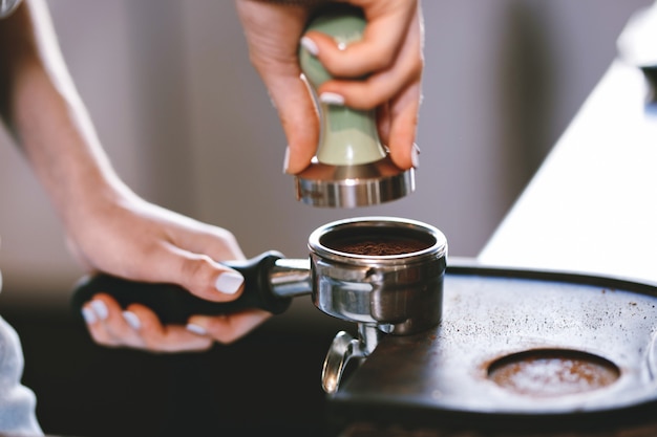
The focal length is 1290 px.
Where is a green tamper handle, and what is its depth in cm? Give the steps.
Pixel: (339, 118)
Edge pixels: (331, 7), (350, 165)
Span in pixels = sqrt((350 - 331)^2 + (165 - 7)^2) = 159 px
True span ≈ 7.2 cm
Depth = focal length * true span / span in pixels = 1290 * 7.2 / 159 = 58.4 cm
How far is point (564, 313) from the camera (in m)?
0.611
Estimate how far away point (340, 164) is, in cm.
57.9
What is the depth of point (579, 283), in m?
0.647
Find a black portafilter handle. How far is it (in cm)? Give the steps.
Pixel: (183, 299)
Edge pixels: (71, 299), (290, 299)
Span in pixels = 290 - 71 = 219 px
True span ≈ 12.0 cm
Depth = focal length * true span / span in pixels = 1290 * 12.0 / 219 = 70.7 cm
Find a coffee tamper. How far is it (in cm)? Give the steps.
Pixel: (345, 137)
Edge pixels: (326, 9), (356, 206)
Span in pixels = sqrt((356 - 326)^2 + (206 - 9)^2) = 199 px
True span ≈ 9.0 cm
Depth = focal length * true span / span in pixels = 1290 * 9.0 / 199 = 58.3 cm
